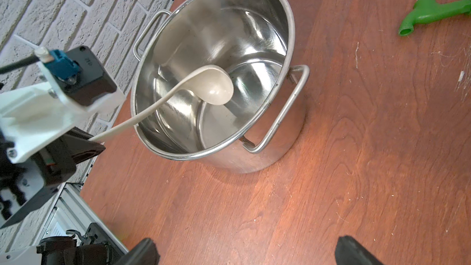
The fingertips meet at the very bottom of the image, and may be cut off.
From the fingertips, the distance to the green tap fitting at pixel <429, 11> comes to 43.5 cm.
The side-to-side move that centers the gripper on the spoon at pixel <208, 82> is 7.1 cm left.
For the tool tip to get to the steel pot at pixel <231, 27>, move it 3.6 cm left, 10.3 cm up and 36.6 cm forward.
In the wrist camera frame, the gripper points at the spoon at pixel <208, 82> by going up.
The spoon at pixel <208, 82> has a depth from the camera of 33.4 cm.
